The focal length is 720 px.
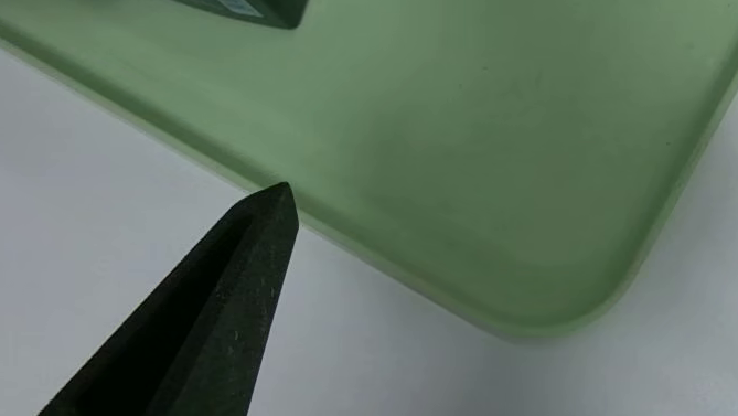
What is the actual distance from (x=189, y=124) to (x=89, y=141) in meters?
0.038

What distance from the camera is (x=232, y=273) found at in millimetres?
99

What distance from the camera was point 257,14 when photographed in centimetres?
24.7

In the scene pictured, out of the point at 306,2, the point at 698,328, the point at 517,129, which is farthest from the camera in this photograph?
the point at 306,2

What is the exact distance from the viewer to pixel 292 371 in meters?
0.242

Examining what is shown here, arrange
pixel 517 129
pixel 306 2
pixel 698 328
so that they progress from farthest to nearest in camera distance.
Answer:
pixel 306 2 → pixel 517 129 → pixel 698 328

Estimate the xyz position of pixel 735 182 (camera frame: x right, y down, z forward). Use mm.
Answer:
(114, -8, 209)

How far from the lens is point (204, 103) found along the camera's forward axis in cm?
26.1

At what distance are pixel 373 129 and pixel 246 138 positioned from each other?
44 mm

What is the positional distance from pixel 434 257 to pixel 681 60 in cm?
10.2

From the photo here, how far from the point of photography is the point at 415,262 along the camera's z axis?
0.767 feet

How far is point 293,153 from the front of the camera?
250mm

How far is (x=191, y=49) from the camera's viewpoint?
265mm

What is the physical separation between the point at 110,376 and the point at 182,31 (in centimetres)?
20.3

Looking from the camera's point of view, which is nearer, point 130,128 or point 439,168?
point 439,168

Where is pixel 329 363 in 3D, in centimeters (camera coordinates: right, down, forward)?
(-1.2, 5.1, 23.9)

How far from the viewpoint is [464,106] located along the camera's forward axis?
0.772ft

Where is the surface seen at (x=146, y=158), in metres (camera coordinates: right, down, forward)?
(-0.075, -0.017, 0.266)

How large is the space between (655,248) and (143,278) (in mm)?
172

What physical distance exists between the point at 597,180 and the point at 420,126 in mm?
61

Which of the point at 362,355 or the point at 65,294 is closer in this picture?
the point at 362,355

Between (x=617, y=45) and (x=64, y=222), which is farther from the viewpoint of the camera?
(x=64, y=222)

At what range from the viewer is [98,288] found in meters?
0.266
